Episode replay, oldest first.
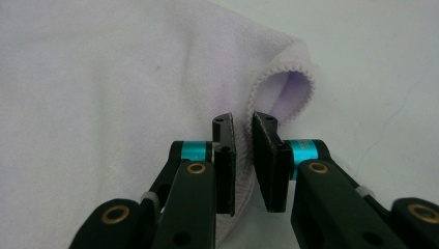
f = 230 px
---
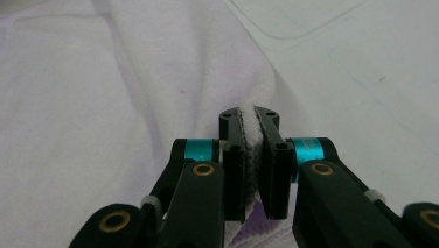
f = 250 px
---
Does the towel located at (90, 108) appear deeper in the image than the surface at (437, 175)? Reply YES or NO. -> YES
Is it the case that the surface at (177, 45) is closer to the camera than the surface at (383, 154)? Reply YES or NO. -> NO
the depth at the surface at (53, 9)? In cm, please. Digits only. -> 30.6
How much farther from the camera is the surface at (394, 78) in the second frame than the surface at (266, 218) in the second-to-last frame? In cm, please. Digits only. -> 5.6
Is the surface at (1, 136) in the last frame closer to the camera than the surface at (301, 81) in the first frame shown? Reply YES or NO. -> NO
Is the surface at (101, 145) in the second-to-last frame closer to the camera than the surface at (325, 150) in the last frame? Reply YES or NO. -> NO
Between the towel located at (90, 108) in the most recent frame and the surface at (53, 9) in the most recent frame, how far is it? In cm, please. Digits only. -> 18.4
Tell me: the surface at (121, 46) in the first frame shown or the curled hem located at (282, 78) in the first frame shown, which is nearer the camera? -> curled hem located at (282, 78) in the first frame shown
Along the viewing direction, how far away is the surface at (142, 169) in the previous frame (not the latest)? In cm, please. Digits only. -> 12.0
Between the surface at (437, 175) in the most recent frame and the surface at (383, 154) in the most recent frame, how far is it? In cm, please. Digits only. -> 2.4
